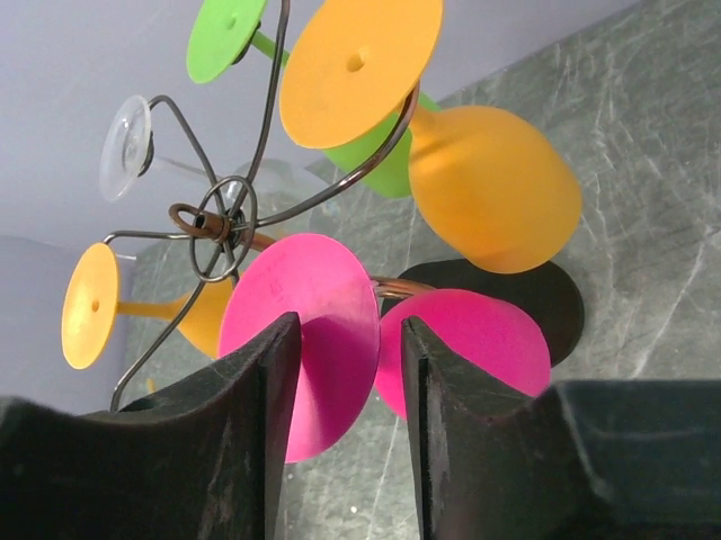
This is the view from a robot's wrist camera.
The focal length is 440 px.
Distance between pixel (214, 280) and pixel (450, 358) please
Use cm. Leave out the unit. 15.2
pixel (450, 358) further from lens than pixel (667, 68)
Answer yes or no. No
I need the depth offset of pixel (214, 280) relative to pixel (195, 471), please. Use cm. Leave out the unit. 15.8
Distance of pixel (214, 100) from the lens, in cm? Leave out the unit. 53.7
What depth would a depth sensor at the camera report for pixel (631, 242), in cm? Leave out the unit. 39.5
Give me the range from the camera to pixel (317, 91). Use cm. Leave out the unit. 16.6
